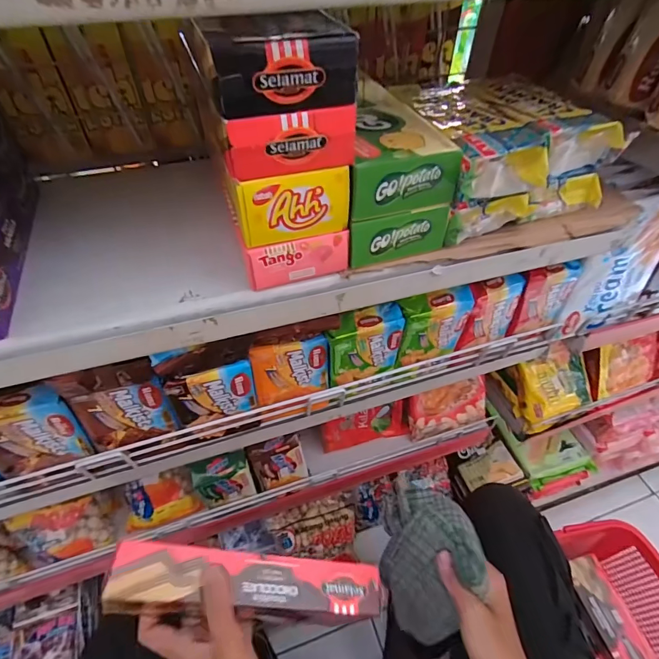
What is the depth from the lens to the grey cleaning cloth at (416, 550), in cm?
43.7
